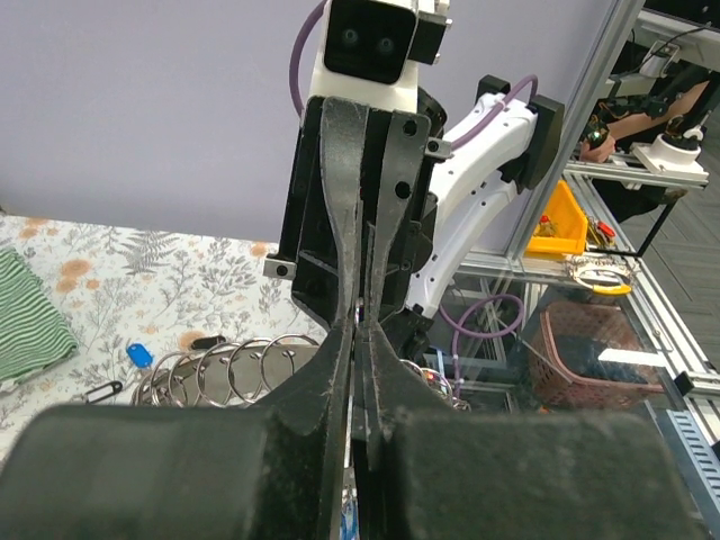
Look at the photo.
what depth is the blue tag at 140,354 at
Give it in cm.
60.6 centimeters.

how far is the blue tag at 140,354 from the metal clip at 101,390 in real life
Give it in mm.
65 millimeters.

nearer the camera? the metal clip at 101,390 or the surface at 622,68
The metal clip at 101,390.

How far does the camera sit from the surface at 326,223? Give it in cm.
21.5 centimeters.

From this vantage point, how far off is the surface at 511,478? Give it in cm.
3.0 centimeters.

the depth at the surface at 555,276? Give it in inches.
33.4 inches.

